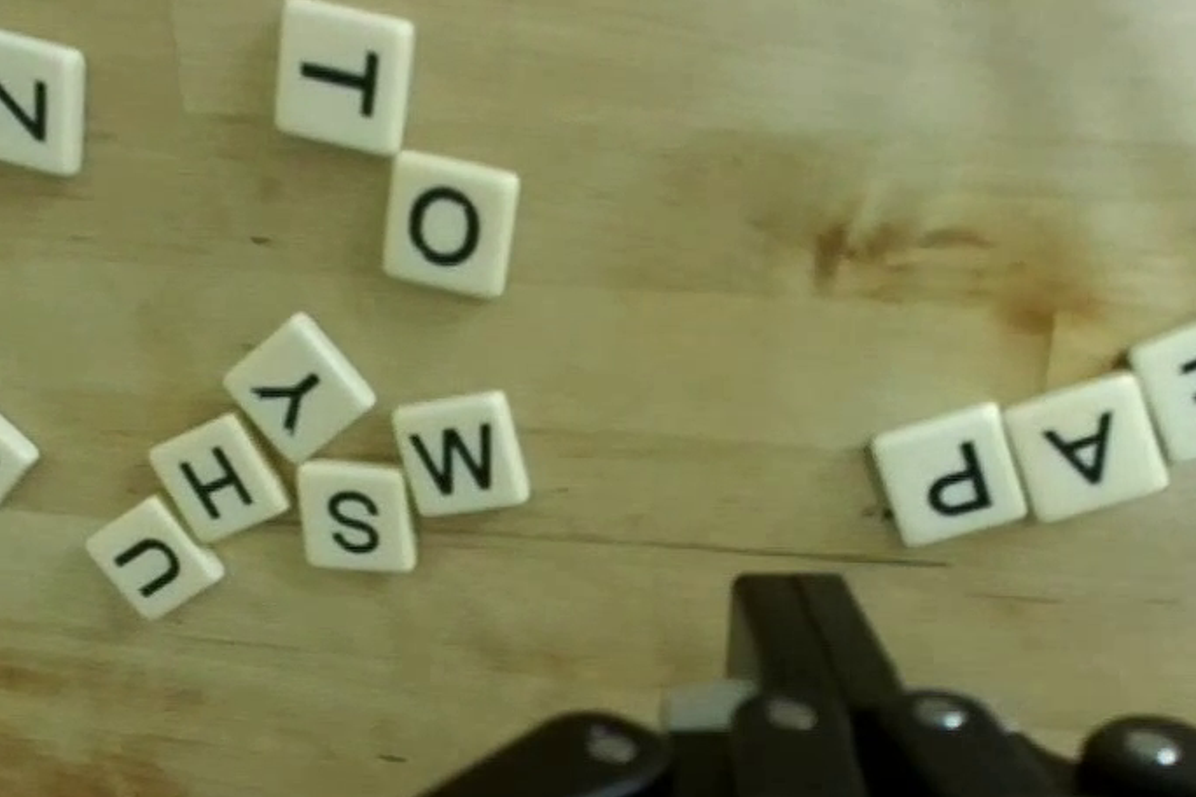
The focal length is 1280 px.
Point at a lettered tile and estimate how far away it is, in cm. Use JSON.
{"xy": [451, 198], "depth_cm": 18.9}
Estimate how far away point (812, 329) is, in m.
0.191
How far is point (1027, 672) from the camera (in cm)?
20.8
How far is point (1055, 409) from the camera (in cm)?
18.6
